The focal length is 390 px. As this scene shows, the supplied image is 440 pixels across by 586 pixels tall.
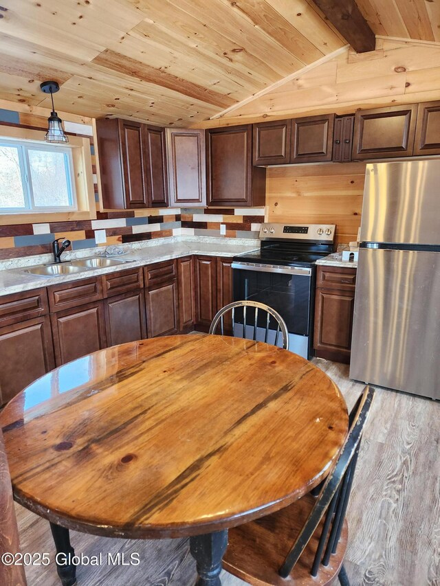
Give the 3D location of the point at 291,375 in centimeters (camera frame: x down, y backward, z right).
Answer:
(31, -146, 27)

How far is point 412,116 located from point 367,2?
82 centimetres

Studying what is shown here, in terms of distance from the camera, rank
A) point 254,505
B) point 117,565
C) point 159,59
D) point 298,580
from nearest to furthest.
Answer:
point 254,505 → point 298,580 → point 117,565 → point 159,59

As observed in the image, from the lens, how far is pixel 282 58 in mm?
3186

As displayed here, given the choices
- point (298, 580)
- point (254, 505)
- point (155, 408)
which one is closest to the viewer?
point (254, 505)

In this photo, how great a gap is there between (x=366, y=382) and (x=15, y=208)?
2.98 meters

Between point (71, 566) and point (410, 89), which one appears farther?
point (410, 89)

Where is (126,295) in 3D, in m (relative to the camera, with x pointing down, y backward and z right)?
(0.02, -3.25, -0.78)

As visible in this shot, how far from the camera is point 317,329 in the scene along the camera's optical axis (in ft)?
11.0

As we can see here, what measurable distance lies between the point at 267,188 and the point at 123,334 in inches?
80.3

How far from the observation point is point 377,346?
288 centimetres

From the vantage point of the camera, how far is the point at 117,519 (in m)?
0.81

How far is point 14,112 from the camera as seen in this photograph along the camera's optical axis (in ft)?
9.14

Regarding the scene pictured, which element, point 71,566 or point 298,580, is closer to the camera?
point 298,580

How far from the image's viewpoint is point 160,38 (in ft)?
8.17

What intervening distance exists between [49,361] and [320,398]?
2035 millimetres

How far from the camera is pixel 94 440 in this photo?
107 centimetres

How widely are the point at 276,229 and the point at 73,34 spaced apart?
2.33 meters

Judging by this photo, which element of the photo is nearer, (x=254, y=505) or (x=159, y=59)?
(x=254, y=505)

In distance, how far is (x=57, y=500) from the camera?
858mm

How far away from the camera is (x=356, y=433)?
977 mm

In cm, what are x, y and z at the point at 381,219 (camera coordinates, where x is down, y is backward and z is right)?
(-51, -268, 111)

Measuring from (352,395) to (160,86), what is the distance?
2.80 m
